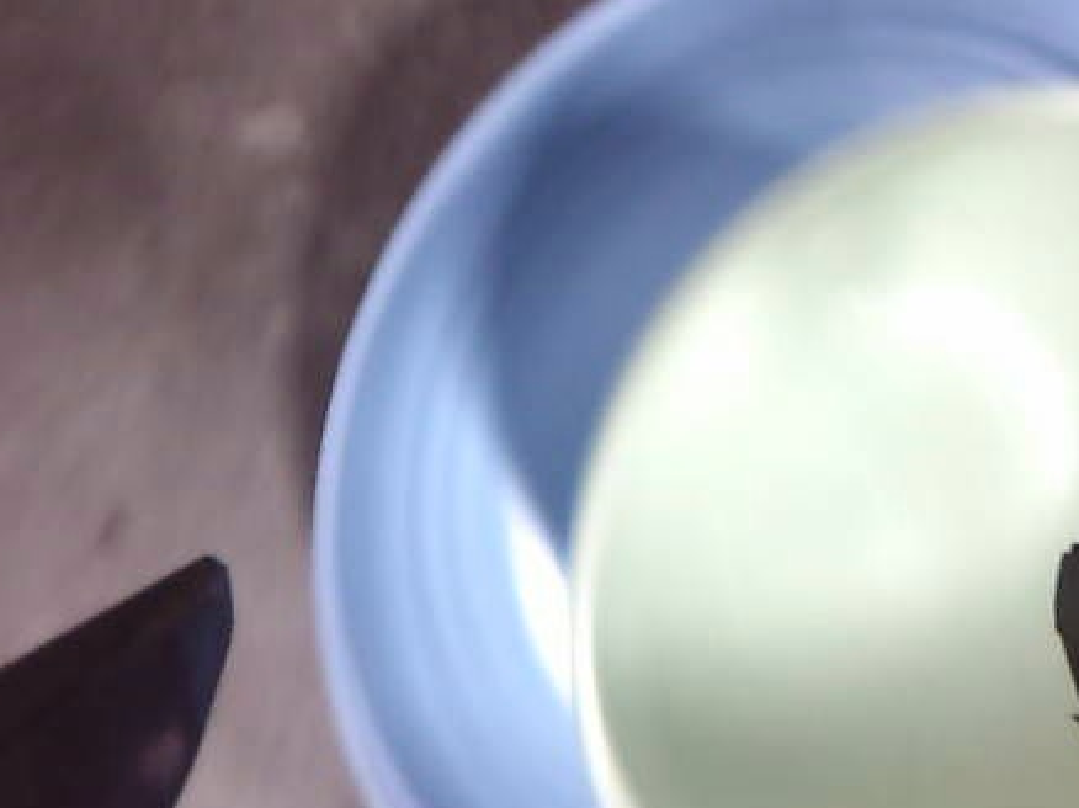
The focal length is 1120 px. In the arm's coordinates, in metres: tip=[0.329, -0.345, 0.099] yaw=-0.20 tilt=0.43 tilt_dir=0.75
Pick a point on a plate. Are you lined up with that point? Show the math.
Plate: at (459, 459)
Going straight down, the gripper lands at: (603, 531)
Offset right in the picture ≈ -0.015 m
Offset up in the picture ≈ 0.005 m
Picture right, in the arm's axes = (cos(yaw), sin(yaw)) = (cos(-0.20), sin(-0.20)) = (0.980, -0.199)
Picture up, in the arm's axes = (-sin(yaw), cos(yaw)) = (0.199, 0.980)
Move = offset right · picture right + offset up · picture up = -0.015 · (0.980, -0.199) + 0.005 · (0.199, 0.980) = (-0.014, 0.008) m
Target = tip + move = (0.329, -0.345) + (-0.014, 0.008) = (0.315, -0.337) m
Length of the move = √((-0.014)² + 0.008²) = 0.016 m
Lined up (within 0.02 m)? 0.016 < 0.02, so yes
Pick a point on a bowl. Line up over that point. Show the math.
Bowl: at (974, 511)
Going straight down, the gripper lands at: (603, 531)
Offset right in the picture ≈ 0.080 m
Offset up in the picture ≈ -0.009 m
Picture right, in the arm's axes = (cos(yaw), sin(yaw)) = (cos(-0.20), sin(-0.20)) = (0.980, -0.199)
Picture up, in the arm's axes = (-sin(yaw), cos(yaw)) = (0.199, 0.980)
Move = offset right · picture right + offset up · picture up = 0.080 · (0.980, -0.199) + (-0.009) · (0.199, 0.980) = (0.077, -0.025) m
Target = tip + move = (0.329, -0.345) + (0.077, -0.025) = (0.406, -0.370) m
Length of the move = √(0.077² + (-0.025)²) = 0.081 m
Lined up before the move (within 0.02 m)? 0.081 ≥ 0.02, so no
